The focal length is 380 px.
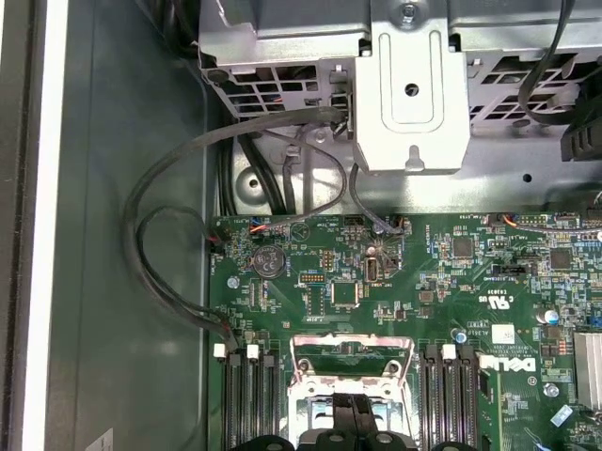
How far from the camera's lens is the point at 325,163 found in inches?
10.30

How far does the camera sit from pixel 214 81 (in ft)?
0.616

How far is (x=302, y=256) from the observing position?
24.2cm

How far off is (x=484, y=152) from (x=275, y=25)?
0.163m

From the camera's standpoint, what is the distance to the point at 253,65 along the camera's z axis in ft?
0.575

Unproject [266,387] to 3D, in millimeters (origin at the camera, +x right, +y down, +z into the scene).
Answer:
(-22, 100, 234)

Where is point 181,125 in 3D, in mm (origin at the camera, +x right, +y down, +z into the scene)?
(-69, -59, 213)

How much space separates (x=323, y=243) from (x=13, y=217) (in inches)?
6.66

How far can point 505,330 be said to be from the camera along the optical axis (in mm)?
226

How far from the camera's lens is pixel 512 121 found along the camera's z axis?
0.244 m

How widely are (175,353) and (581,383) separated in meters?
0.234

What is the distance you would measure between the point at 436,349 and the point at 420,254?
0.190 feet

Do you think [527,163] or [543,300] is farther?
[527,163]

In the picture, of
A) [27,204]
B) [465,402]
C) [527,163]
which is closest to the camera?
[27,204]

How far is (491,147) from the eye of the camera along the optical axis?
0.251 metres

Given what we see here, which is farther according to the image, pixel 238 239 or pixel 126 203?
pixel 238 239

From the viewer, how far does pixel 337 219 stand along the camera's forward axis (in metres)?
0.242

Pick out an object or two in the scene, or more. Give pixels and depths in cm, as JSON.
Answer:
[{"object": "cpu cover", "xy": [354, 340], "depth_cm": 23.4}]
